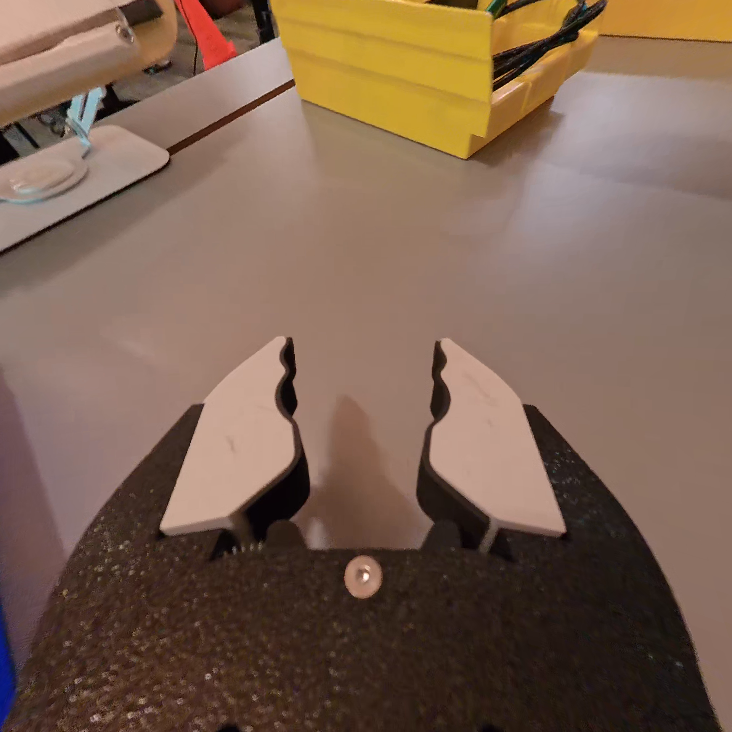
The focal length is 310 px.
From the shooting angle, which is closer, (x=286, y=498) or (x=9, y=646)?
(x=286, y=498)

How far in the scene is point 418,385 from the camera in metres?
0.19

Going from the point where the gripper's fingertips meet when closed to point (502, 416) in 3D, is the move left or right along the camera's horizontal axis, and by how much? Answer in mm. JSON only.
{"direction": "right", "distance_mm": 38}

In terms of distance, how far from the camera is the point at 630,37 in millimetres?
461

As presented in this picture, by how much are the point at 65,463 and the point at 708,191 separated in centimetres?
51.8

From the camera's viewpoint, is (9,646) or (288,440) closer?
(288,440)

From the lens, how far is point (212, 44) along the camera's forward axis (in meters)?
2.41

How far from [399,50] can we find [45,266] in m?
0.37

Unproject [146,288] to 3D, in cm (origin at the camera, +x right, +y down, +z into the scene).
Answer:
(-17.8, -6.3, 24.9)

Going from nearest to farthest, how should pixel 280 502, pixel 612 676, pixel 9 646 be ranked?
pixel 612 676
pixel 280 502
pixel 9 646

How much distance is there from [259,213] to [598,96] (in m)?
0.42

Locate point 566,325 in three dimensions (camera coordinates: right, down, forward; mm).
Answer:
(133, -27, 204)

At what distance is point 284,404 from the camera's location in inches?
3.72

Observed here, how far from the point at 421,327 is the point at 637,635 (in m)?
0.18

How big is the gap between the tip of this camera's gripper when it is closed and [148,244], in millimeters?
257

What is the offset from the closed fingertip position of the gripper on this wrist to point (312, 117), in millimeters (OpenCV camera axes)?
(-67, -301, 243)

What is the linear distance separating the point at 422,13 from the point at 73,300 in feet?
1.18

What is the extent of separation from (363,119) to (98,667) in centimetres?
46.2

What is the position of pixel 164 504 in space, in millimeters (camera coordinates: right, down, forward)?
(-41, 28, 63)

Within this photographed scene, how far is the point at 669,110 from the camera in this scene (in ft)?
1.10

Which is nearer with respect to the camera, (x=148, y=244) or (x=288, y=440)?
(x=288, y=440)

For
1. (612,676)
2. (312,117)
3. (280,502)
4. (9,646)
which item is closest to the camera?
(612,676)

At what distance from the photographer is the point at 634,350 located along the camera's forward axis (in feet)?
0.63

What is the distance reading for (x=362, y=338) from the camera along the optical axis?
21.0cm

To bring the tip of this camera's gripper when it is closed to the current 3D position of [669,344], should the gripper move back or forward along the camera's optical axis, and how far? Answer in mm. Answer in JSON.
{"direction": "forward", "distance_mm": 49}

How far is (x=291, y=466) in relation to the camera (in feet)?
0.23

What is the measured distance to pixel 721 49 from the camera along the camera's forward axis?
0.41m
